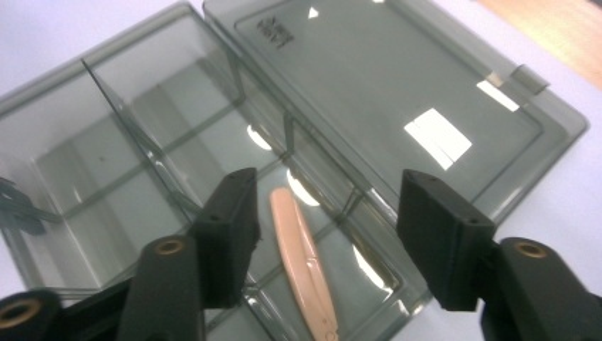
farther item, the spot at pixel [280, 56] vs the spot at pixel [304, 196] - the spot at pixel [280, 56]
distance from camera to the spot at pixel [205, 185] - 17.8 centimeters
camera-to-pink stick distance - 15.3 centimeters
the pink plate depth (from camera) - no pink plate in this image
